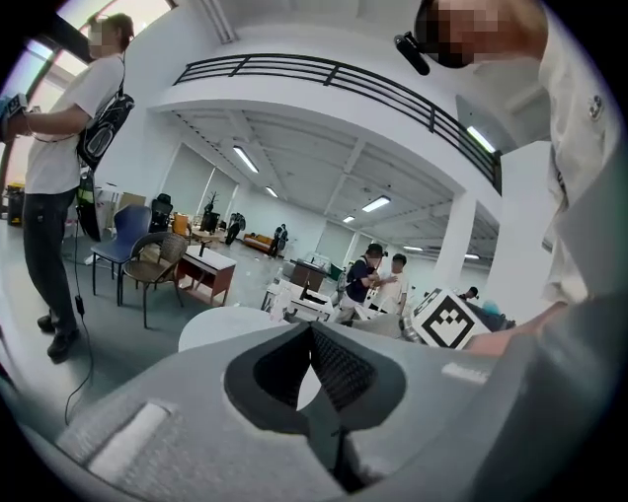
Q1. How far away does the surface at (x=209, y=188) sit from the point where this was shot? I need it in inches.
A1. 156.3 inches

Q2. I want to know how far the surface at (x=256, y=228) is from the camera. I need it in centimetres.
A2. 471.0 centimetres

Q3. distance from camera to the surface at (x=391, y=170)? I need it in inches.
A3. 83.5 inches

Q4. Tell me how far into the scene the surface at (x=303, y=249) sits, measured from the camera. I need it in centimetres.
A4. 481.3 centimetres

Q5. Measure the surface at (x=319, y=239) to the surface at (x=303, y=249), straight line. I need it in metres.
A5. 0.604 metres

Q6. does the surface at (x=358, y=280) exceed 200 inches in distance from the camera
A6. No

